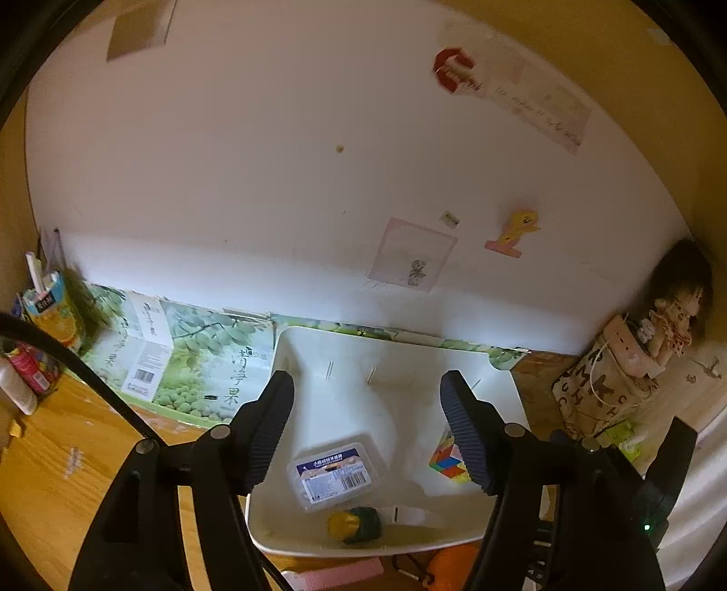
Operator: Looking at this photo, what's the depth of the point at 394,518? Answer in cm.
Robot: 23.0
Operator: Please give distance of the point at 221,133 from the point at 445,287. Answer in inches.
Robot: 10.3
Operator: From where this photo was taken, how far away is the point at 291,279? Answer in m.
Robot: 0.271
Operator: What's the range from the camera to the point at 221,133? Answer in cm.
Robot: 17.3
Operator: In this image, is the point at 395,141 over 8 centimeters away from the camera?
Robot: yep
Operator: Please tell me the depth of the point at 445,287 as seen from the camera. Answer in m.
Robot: 0.288
